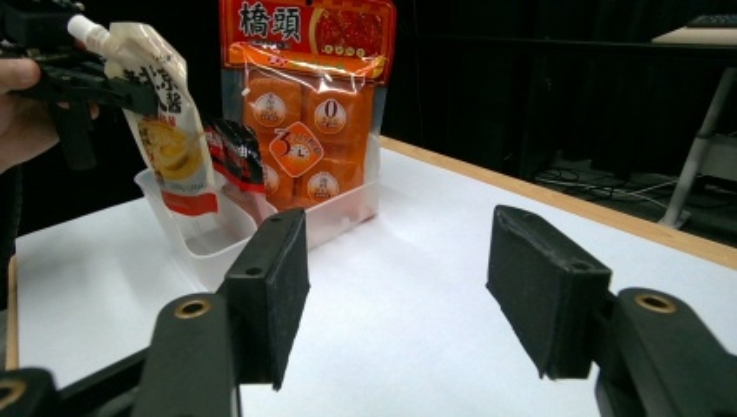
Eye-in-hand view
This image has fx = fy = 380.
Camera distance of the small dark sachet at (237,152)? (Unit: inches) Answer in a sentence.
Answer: The depth is 13.4in.
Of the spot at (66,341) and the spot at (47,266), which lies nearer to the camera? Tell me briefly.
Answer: The spot at (66,341), by the look of it.
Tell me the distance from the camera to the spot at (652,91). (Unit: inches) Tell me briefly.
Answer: About 66.9in from the camera.
